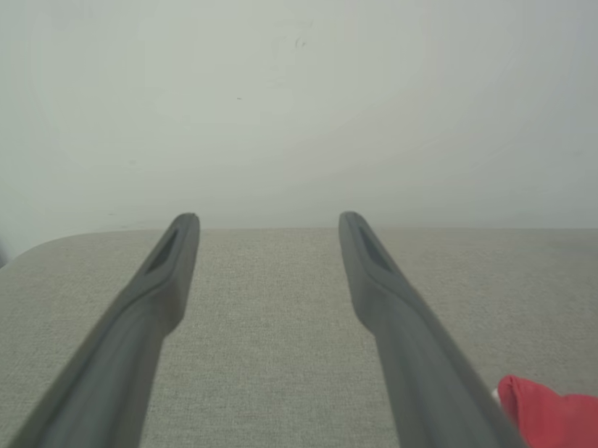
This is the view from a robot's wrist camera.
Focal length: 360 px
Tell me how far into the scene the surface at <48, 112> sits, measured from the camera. Approximately 0.608 m
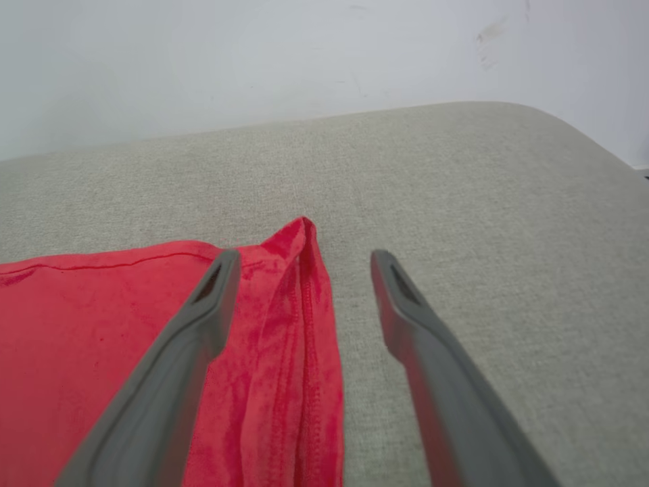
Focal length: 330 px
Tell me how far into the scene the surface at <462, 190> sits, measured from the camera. Approximately 0.257 m
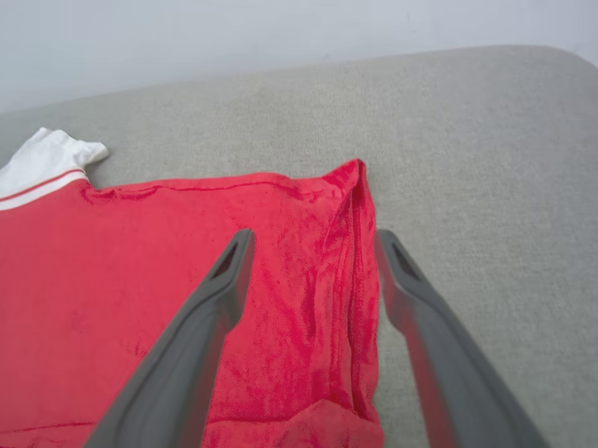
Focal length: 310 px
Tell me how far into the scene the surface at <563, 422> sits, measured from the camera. Approximately 0.157 m
